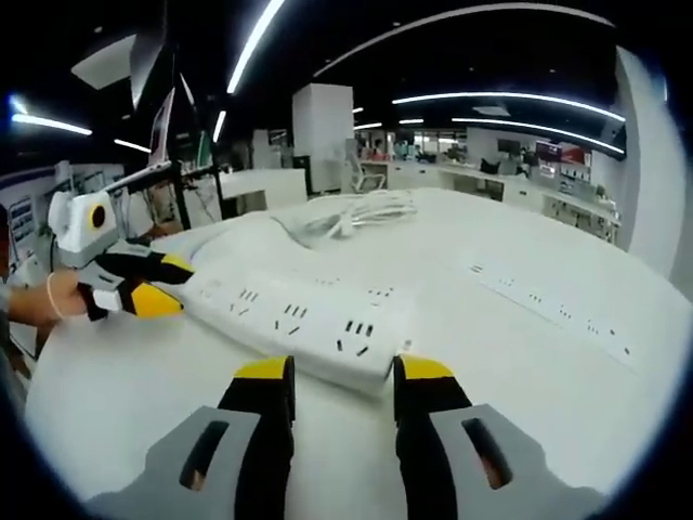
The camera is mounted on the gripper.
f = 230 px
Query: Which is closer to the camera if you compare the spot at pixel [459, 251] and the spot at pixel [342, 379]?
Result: The spot at pixel [342, 379].
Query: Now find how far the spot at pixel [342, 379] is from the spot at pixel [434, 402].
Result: About 6.2 centimeters.
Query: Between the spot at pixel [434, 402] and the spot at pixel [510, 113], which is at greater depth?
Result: The spot at pixel [510, 113].
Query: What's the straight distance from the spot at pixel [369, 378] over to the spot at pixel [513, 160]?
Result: About 498.1 centimeters.
